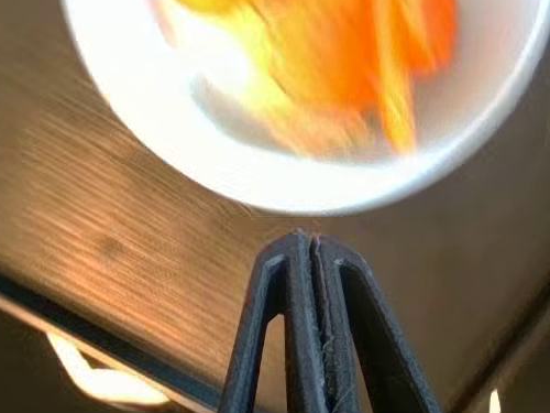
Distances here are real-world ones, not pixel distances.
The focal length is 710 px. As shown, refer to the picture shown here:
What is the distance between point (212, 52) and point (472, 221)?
100 millimetres

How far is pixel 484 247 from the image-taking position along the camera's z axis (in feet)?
0.780

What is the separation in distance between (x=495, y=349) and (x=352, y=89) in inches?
4.21

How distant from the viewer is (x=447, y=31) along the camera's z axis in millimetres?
205

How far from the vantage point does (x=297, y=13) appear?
0.210 meters

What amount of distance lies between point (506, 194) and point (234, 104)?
93 mm

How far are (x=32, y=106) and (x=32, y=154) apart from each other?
16 millimetres

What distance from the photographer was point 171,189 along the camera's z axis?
23.8 cm

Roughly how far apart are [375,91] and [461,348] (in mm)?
97

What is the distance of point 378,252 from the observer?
0.240 m

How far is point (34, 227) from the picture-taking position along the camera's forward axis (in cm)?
24.3

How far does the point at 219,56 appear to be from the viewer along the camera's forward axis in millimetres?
219

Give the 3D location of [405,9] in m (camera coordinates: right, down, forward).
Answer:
(0.036, -0.054, 0.202)

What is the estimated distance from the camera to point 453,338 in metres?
0.244

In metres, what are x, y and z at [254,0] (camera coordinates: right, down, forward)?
(-0.006, -0.059, 0.212)

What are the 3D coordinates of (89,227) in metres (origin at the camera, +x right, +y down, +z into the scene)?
(-0.064, 0.008, 0.242)

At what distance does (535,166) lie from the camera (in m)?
0.232

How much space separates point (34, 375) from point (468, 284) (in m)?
0.161
